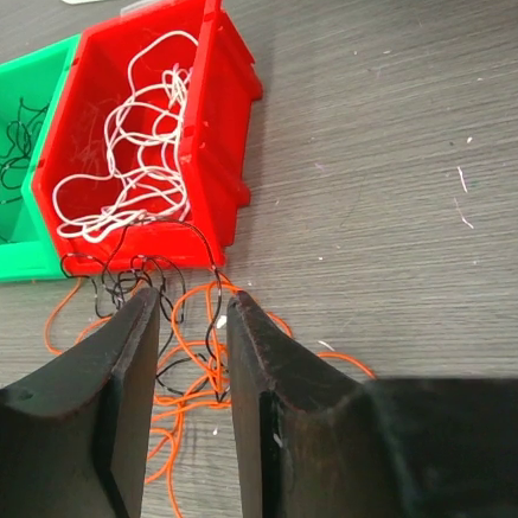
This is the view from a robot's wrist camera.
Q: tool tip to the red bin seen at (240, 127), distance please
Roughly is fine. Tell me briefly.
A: Measured at the fingertips, my distance to the red bin seen at (240, 127) is 22cm.
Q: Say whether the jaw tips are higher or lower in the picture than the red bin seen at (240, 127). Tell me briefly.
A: In the picture, the jaw tips appear lower than the red bin seen at (240, 127).
